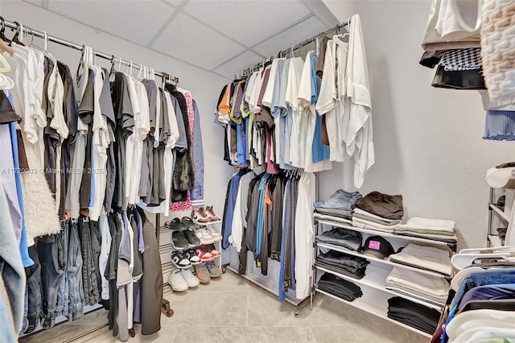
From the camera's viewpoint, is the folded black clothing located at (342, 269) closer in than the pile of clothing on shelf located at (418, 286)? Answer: no
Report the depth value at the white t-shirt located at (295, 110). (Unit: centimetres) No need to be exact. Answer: about 168 cm
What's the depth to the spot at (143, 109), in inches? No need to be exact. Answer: about 60 in
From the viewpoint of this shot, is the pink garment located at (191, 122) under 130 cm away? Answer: no
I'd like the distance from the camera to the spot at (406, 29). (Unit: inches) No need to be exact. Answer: about 65 in
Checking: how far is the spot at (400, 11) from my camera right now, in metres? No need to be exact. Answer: about 1.67 m
